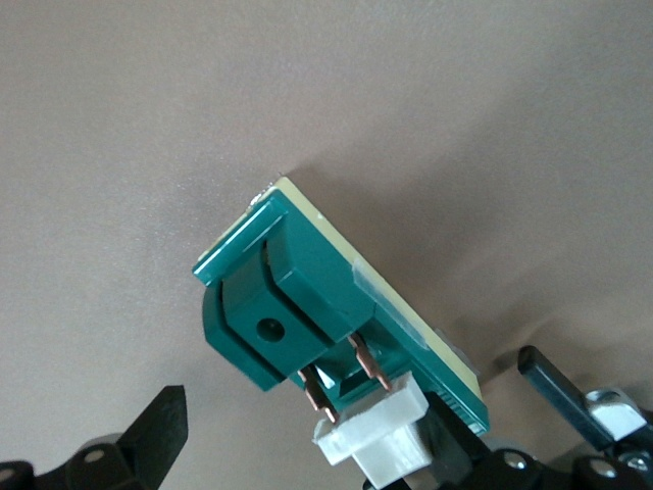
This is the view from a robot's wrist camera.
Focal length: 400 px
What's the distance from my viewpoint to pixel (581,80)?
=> 12.7 centimetres.
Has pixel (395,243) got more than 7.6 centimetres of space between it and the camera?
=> Yes.
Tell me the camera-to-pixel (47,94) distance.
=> 14.6 centimetres.
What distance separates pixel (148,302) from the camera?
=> 17.5 centimetres.
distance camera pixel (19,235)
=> 16.9 centimetres.
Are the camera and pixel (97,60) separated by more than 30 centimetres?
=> No.
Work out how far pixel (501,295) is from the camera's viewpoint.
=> 15.7 centimetres.
